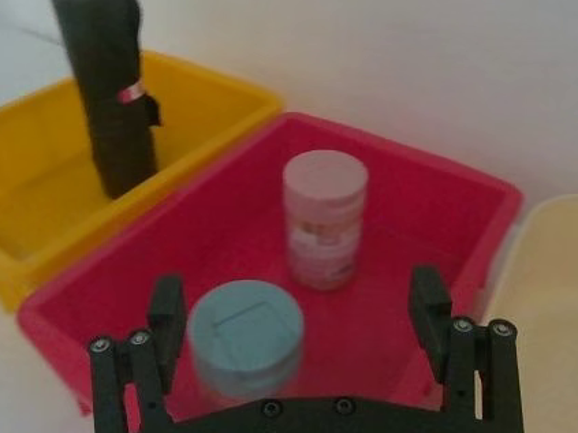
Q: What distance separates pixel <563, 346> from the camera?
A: 32.3 centimetres
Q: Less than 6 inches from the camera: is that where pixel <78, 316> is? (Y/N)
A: N
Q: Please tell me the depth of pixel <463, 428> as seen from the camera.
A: 11.1 centimetres
